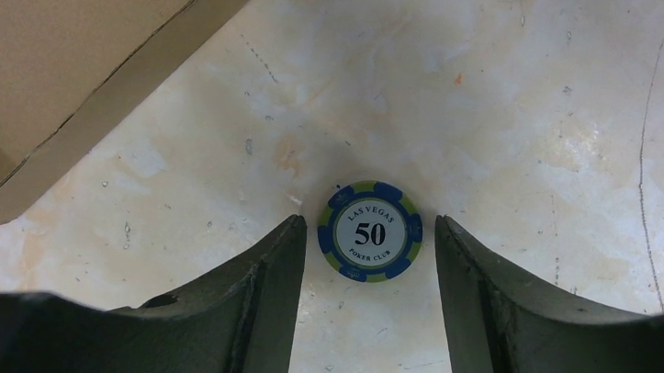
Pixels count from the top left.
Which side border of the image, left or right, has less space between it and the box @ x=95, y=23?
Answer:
left
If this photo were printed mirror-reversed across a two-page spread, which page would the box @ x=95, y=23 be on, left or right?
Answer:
right
